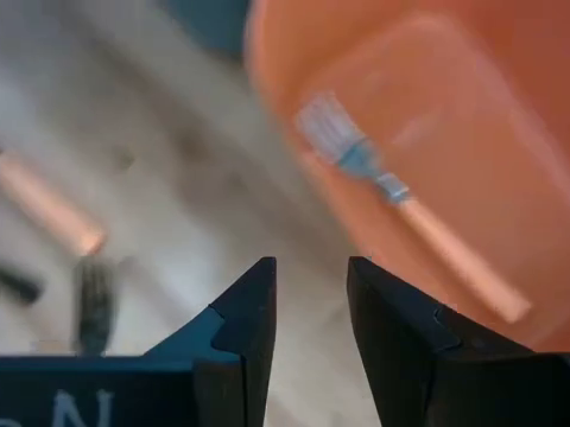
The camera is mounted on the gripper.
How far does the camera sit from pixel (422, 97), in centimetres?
27.7 cm or so.
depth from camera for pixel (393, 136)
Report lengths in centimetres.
I'd say 27.4 cm.
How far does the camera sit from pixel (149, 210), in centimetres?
27.0 cm, roughly.
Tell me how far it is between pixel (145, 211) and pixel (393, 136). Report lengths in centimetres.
Approximately 18.1 cm.
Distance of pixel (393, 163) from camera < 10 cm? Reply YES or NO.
NO
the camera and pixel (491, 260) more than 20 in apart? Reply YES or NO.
NO
